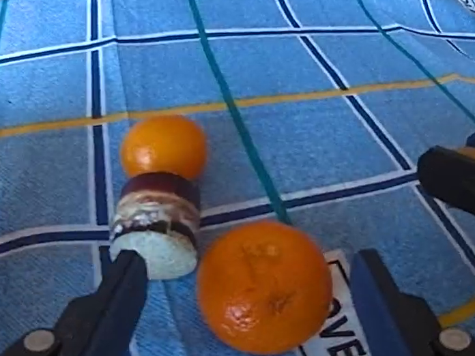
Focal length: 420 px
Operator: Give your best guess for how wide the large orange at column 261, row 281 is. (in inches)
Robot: approximately 1.7 inches
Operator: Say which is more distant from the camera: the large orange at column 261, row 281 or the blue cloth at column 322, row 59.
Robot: the blue cloth
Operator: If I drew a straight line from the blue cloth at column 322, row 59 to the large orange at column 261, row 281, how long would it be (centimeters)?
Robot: approximately 20.5 centimeters
